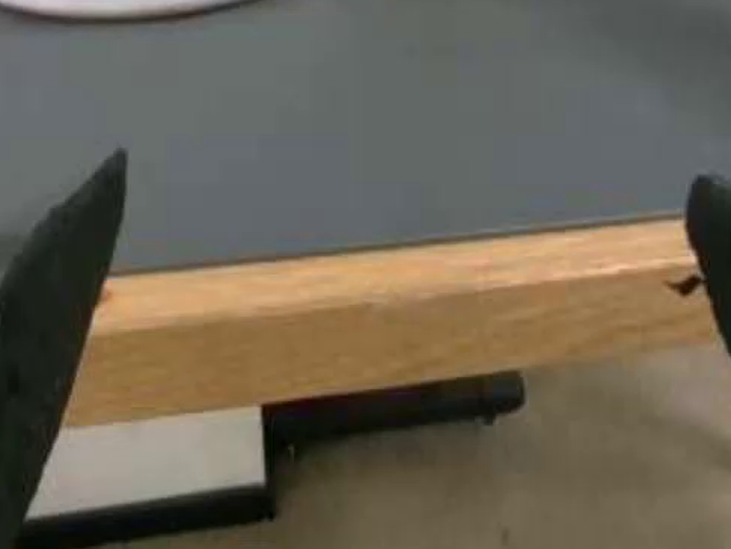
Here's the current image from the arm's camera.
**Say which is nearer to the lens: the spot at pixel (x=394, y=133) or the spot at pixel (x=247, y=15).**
The spot at pixel (x=394, y=133)

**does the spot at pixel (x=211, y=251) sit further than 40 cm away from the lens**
No

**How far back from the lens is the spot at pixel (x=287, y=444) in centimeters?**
Roughly 124.3 cm

